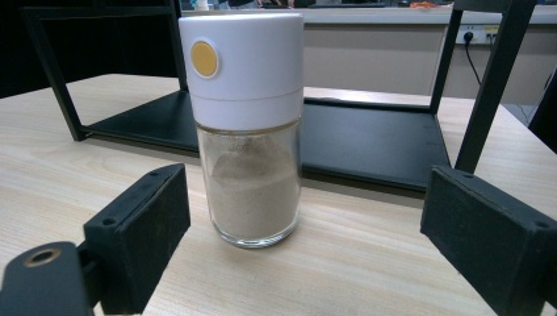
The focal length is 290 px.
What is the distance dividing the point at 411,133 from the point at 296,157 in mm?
203

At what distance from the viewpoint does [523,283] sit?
0.210ft

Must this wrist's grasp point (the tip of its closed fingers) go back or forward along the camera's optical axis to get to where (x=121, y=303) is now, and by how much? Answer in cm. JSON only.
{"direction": "back", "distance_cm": 4.7}

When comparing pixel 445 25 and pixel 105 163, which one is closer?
pixel 105 163

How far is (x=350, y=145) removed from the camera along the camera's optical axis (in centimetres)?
28.4

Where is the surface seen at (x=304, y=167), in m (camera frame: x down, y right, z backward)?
(0.007, 0.022, -0.243)

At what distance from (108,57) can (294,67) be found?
153.1cm

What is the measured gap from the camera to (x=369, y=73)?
1.494 m

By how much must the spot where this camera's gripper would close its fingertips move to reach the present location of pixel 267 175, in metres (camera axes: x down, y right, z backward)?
(0.000, -0.014, -0.037)

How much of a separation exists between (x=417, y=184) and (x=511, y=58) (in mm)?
97

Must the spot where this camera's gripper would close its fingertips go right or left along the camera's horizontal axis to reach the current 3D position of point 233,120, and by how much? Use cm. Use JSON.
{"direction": "left", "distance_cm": 2.9}

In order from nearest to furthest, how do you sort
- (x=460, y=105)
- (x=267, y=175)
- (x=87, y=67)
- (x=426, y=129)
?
(x=267, y=175) < (x=426, y=129) < (x=460, y=105) < (x=87, y=67)

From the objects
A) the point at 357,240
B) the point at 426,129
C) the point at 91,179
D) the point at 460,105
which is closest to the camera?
the point at 357,240

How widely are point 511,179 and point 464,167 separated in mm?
111

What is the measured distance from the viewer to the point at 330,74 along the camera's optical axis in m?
1.570

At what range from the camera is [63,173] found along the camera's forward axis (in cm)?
25.9

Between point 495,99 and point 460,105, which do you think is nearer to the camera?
point 495,99

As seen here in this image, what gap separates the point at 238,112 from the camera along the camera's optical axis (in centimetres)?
12.6

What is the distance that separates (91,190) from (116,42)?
1.411 m

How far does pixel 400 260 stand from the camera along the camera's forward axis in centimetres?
17.0

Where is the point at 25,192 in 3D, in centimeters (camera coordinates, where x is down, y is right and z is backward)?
(2.7, -20.6, -23.1)

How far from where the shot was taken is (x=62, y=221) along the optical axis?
0.201 metres

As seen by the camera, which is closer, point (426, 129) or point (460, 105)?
point (426, 129)

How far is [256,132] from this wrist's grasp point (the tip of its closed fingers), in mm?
35

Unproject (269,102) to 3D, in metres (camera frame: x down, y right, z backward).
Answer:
(-0.025, -0.003, -0.126)

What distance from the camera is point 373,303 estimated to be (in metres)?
0.145

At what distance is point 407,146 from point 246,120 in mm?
210
